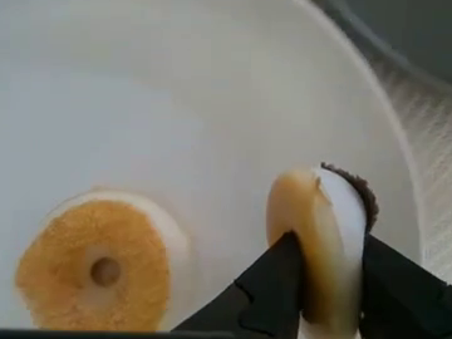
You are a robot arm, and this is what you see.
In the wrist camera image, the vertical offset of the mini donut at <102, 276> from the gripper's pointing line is 0.6 cm down.
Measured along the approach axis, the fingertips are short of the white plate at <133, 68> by 4.2 cm.
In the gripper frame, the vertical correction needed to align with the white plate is 4.4 cm up.
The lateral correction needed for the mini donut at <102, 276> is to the left.
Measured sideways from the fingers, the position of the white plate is 5.7 cm left.
